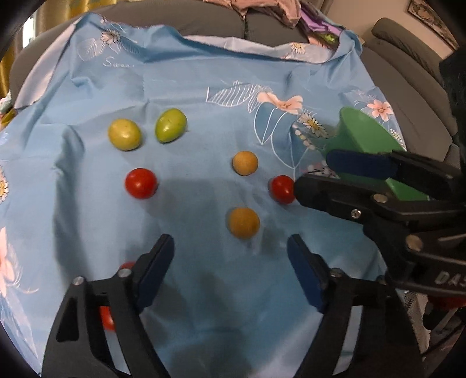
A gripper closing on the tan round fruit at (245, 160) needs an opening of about 3cm.
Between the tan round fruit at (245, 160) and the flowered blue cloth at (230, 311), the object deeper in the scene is the tan round fruit.
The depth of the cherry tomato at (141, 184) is 14cm.
